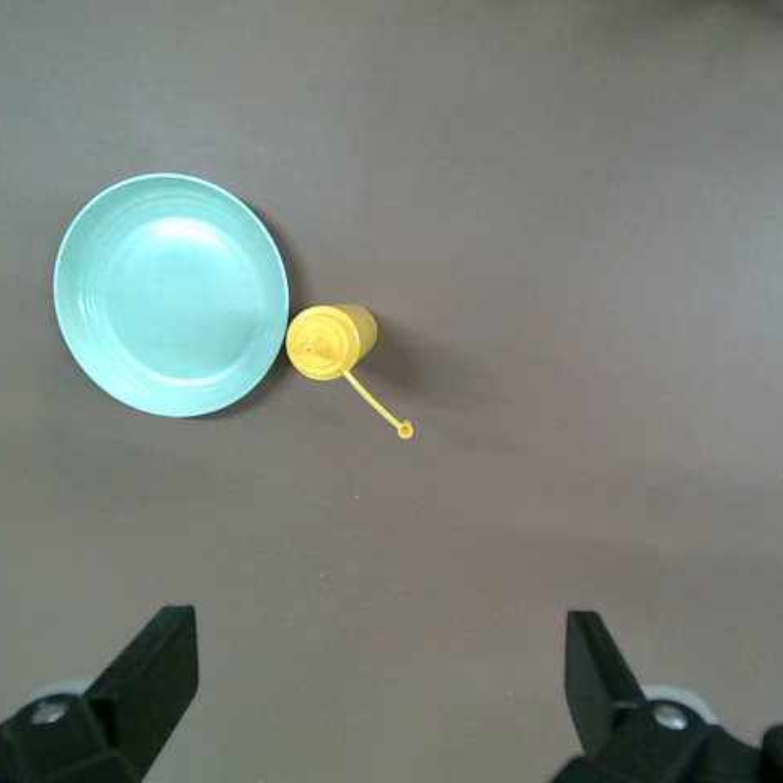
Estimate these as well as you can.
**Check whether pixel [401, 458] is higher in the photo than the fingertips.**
Yes

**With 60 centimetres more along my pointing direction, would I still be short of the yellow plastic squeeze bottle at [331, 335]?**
No

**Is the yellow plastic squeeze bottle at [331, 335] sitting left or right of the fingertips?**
Left

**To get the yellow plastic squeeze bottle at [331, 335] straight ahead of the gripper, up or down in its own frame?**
Up

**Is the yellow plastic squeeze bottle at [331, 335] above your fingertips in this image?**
Yes

